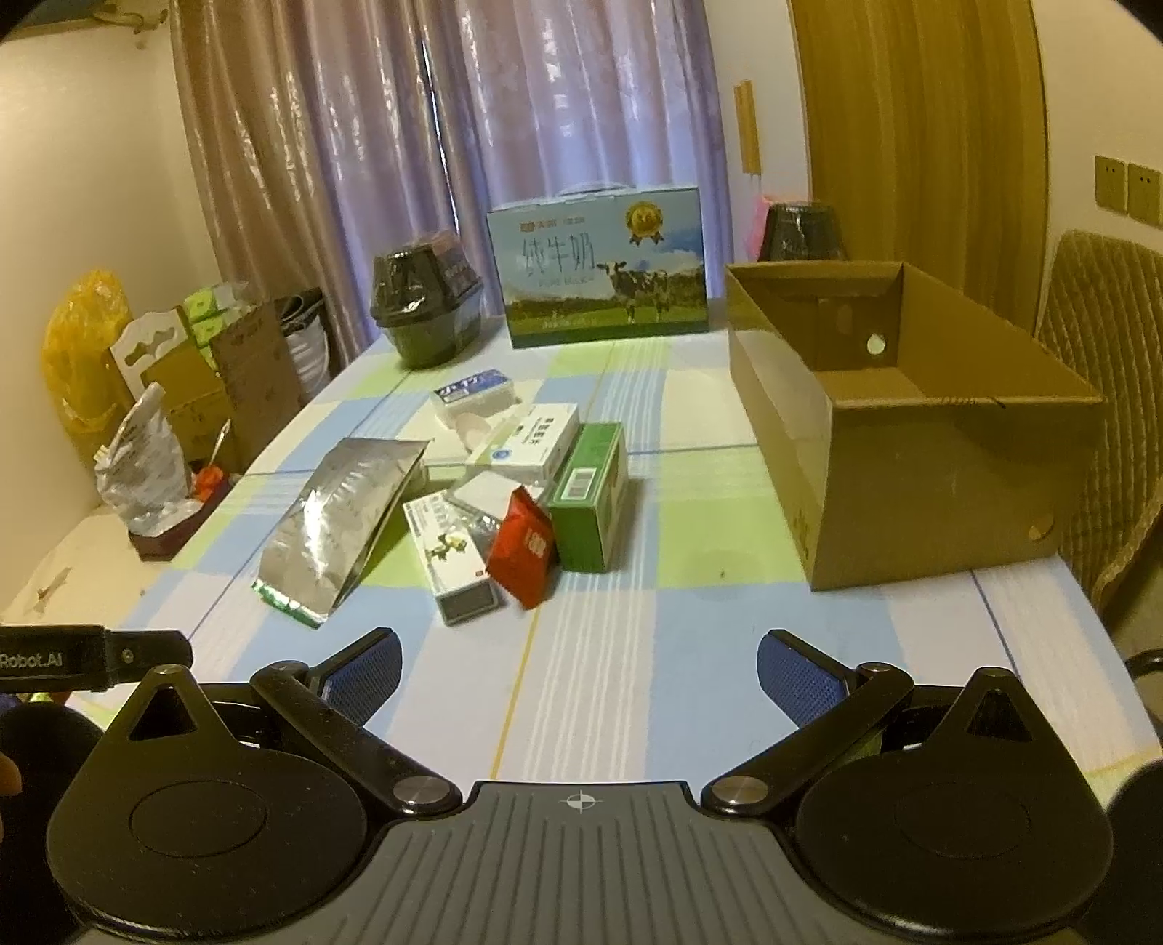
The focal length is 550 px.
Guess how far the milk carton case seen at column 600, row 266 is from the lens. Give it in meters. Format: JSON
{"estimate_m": 0.665}

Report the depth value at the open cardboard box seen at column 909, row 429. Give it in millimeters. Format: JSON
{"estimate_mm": 249}

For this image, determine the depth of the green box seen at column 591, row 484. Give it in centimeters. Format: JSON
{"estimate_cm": 35.9}

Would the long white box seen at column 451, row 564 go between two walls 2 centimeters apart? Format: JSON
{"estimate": false}

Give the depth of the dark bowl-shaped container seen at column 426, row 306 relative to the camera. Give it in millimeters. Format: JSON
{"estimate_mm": 681}

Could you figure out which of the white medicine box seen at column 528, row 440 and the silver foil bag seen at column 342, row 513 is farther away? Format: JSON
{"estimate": "white medicine box"}

